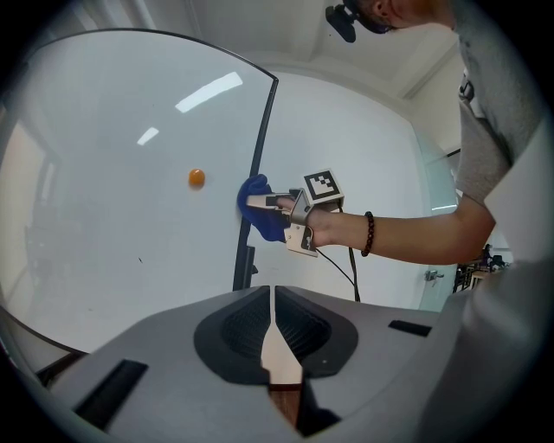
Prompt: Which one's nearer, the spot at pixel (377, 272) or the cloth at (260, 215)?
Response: cloth at (260, 215)

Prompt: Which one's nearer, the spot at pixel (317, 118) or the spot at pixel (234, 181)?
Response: spot at pixel (234, 181)

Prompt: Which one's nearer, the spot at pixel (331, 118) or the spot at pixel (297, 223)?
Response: spot at pixel (297, 223)

